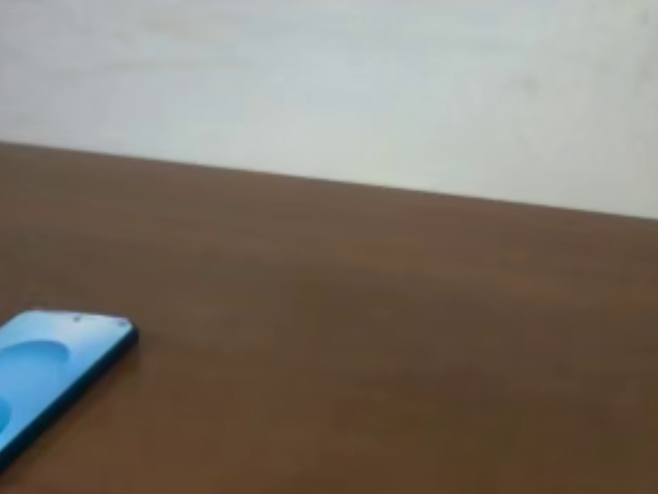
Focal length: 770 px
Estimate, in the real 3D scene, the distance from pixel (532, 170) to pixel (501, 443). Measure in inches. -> Approximately 12.1 in.
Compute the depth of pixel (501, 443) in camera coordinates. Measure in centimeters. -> Around 36.3 cm.
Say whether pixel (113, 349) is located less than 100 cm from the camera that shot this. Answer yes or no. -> yes
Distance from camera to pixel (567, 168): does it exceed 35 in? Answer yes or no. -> no
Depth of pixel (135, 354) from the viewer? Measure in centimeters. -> Approximately 45.5 cm.
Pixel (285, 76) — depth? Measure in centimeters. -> Maybe 65.8 cm.
